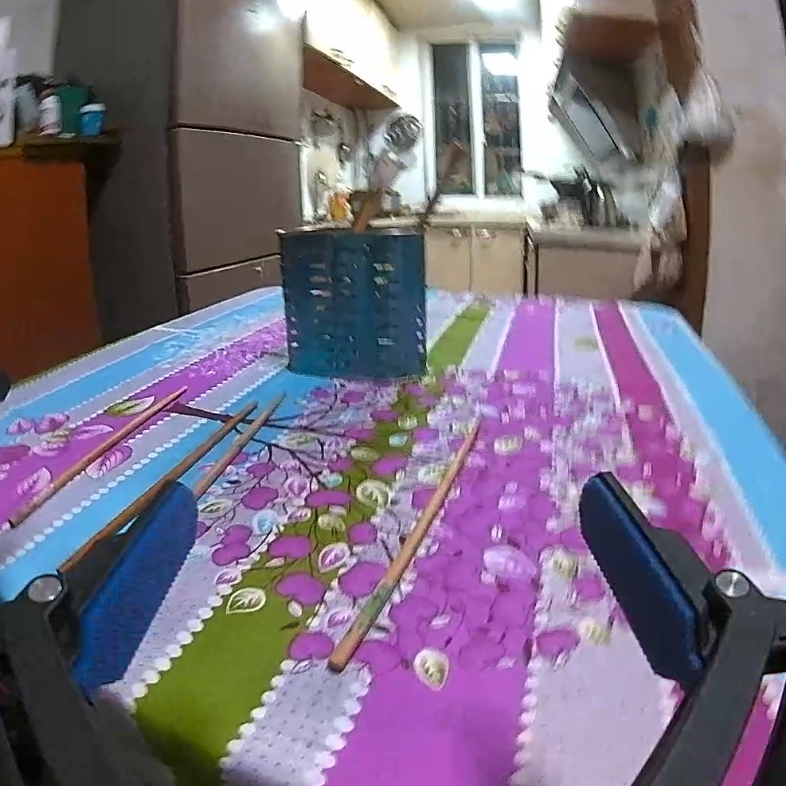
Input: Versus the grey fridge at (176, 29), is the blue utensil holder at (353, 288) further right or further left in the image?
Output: Right
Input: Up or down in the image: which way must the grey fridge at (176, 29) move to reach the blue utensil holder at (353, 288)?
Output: Down
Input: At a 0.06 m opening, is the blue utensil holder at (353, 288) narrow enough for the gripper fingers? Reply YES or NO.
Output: NO
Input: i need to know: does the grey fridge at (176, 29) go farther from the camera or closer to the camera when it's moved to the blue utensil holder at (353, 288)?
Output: Closer
